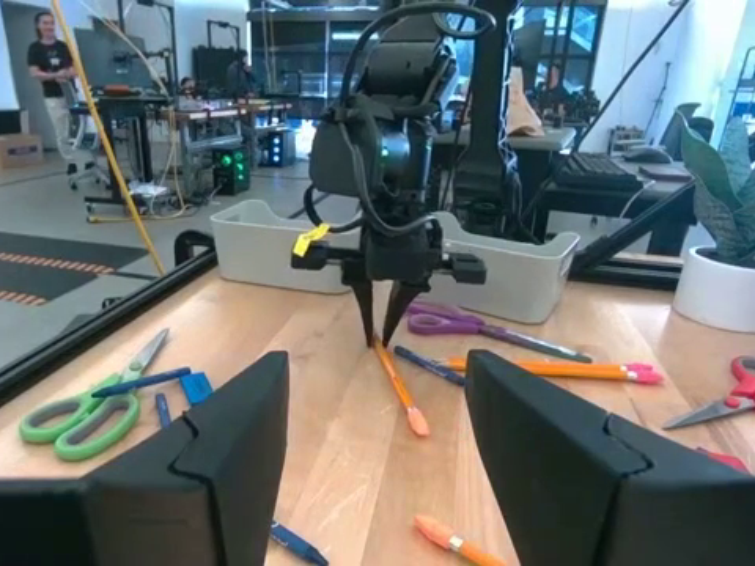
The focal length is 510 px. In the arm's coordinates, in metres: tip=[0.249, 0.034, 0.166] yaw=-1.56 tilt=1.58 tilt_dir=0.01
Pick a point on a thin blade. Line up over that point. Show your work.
Thin blade: at (713, 411)
Spot straight below the gripper: below the image
Offset right in the image ≈ 0.301 m
Offset up in the image ≈ 0.254 m
Image right, in the arm's axes = (cos(yaw), sin(yaw)) = (cos(-1.56), sin(-1.56)) = (0.011, -1.000)
Image up, in the arm's axes = (-sin(yaw), cos(yaw)) = (1.000, 0.011)
Move = offset right × image right + offset up × image up = 0.301 × (0.011, -1.000) + 0.254 × (1.000, 0.011) = (0.257, -0.298) m
Target = tip + move = (0.249, 0.034) + (0.257, -0.298) = (0.506, -0.264) m
Length of the move = √(0.257² + (-0.298)²) = 0.394 m
Lined up before moving (within 0.02 m)? 0.394 ≥ 0.02, so no
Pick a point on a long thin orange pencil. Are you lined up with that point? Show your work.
Long thin orange pencil: at (416, 418)
Spot straight below the gripper: below the image
Offset right in the image ≈ 0.058 m
Offset up in the image ≈ 0.238 m
Image right, in the arm's axes = (cos(yaw), sin(yaw)) = (cos(-1.56), sin(-1.56)) = (0.011, -1.000)
Image up, in the arm's axes = (-sin(yaw), cos(yaw)) = (1.000, 0.011)
Move = offset right × image right + offset up × image up = 0.058 × (0.011, -1.000) + 0.238 × (1.000, 0.011) = (0.239, -0.055) m
Target = tip + move = (0.249, 0.034) + (0.239, -0.055) = (0.488, -0.021) m
Length of the move = √(0.239² + (-0.055)²) = 0.245 m
Lined up (within 0.02 m)? 0.245 ≥ 0.02, so no
